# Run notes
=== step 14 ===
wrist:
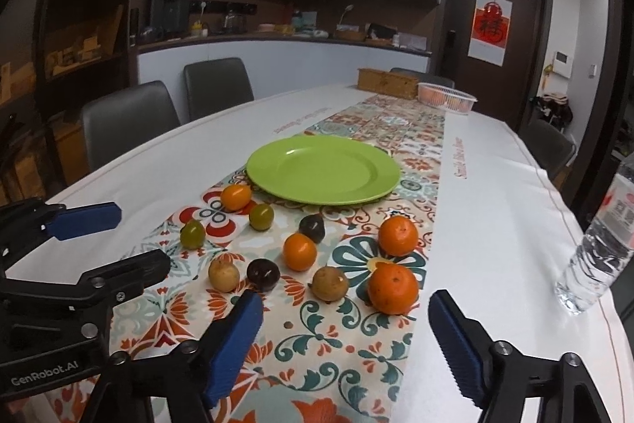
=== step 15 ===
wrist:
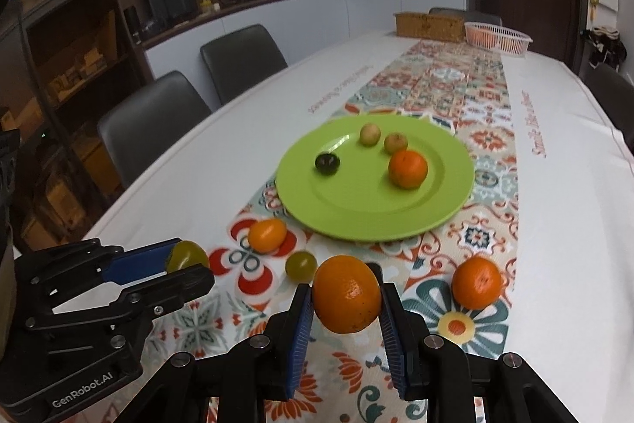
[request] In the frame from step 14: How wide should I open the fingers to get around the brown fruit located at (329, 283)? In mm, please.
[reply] Around 29 millimeters
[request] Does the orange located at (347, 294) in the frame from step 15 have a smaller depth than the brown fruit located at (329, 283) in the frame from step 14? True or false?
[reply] True
